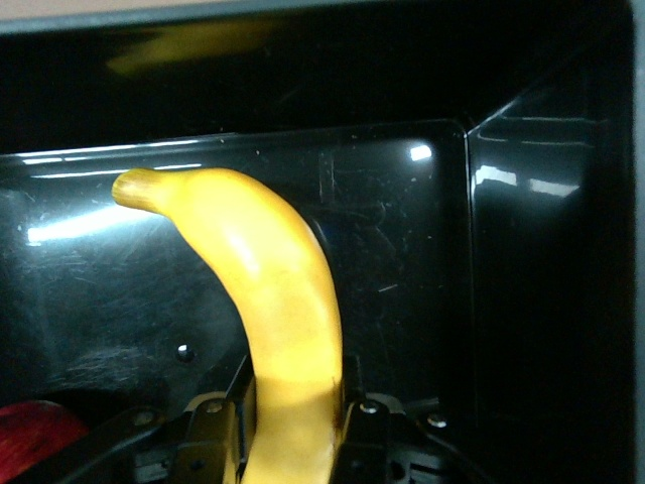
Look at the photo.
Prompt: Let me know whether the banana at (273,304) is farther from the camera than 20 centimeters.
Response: No.

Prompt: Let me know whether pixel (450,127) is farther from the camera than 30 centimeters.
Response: No.

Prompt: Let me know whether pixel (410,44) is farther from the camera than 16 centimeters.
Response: No.

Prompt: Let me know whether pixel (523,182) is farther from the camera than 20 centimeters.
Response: No.

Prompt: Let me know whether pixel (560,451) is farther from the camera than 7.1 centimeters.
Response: Yes.

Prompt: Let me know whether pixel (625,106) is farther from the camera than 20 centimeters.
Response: No.

